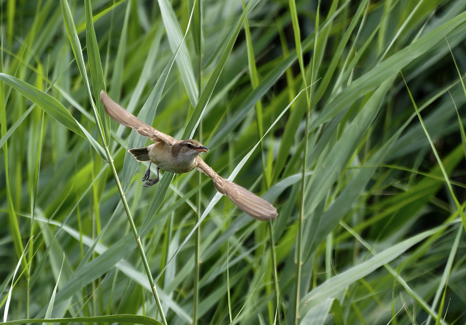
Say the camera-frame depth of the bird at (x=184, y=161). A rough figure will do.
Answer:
0.73 metres
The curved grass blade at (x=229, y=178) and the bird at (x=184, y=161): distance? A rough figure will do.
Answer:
0.06 metres
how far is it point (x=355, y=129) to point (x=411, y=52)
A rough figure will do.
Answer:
0.12 metres
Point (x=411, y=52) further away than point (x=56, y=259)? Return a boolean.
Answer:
False
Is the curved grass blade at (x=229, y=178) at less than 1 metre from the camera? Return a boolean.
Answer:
True
